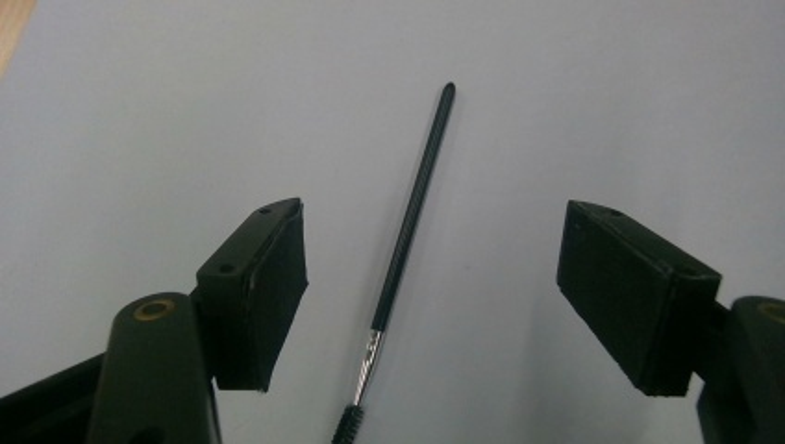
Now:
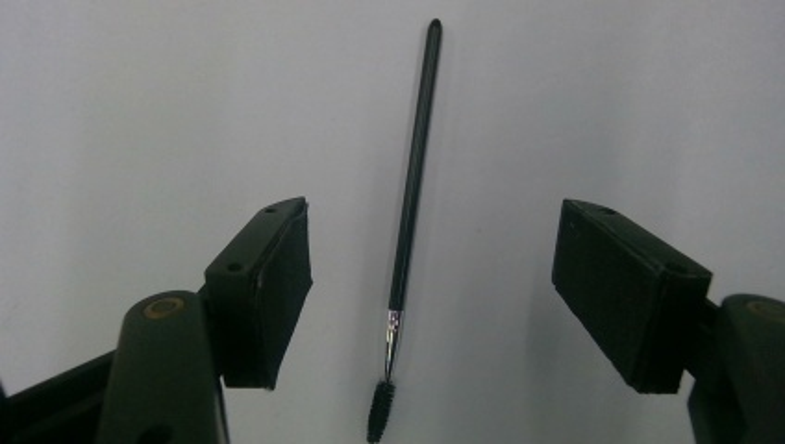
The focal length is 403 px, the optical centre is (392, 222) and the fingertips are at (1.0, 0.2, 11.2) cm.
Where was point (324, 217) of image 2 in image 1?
[322, 236]
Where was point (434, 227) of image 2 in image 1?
[426, 255]
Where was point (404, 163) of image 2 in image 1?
[407, 193]
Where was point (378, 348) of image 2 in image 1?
[356, 369]
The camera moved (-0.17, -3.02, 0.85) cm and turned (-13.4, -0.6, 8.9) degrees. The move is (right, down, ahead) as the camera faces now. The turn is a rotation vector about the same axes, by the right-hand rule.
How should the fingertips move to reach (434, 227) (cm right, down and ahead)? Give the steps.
In image 1: (426, 255)
Lens distortion: small
Corrected for the turn = (426, 255) rotated by (13.4, 0.6, -8.9) degrees = (428, 154)
Shift in y = 154 - 227 = -73 px
Pixels from centre = 154 - 222 = -68 px
Depth = (focal length * move down - pixels from centre * move ahead) / shift = (403 * (-3.02) - (-68) * 0.85) / (-73) = (-1217.06 - (-57.8)) / (-73) = -1159.26 / (-73) = 15.9 cm
Right of the camera = (x - centre x) * depth / focal length = (434 - 392) * 15.9 / 403 = 1.7 cm
Down from the camera = (y - centre y) * depth / focal length = (227 - 222) * 15.9 / 403 = 0.2 cm
Offset = (right, down, depth) - fingertips = (1.7, 0.2, 15.9) - (1.0, 0.2, 11.2) = (0.7, 0.0, 4.7) cm
Between the fingers? no
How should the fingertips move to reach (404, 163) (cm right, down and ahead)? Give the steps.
In image 1: (407, 193)
Lens distortion: small
Corrected for the turn = (407, 193) rotated by (13.4, 0.6, -8.9) degrees = (400, 93)
Shift in y = 93 - 163 = -70 px
Pixels from centre = 93 - 222 = -129 px
Depth = (focal length * move down - pixels from centre * move ahead) / shift = (403 * (-3.02) - (-129) * 0.85) / (-70) = (-1217.06 - (-109.65)) / (-70) = -1107.41 / (-70) = 15.8 cm
Right of the camera = (x - centre x) * depth / focal length = (404 - 392) * 15.8 / 403 = 0.5 cm
Down from the camera = (y - centre y) * depth / focal length = (163 - 222) * 15.8 / 403 = -2.3 cm
Offset = (right, down, depth) - fingertips = (0.5, -2.3, 15.8) - (1.0, 0.2, 11.2) = (-0.5, -2.5, 4.6) cm
Between the fingers? no
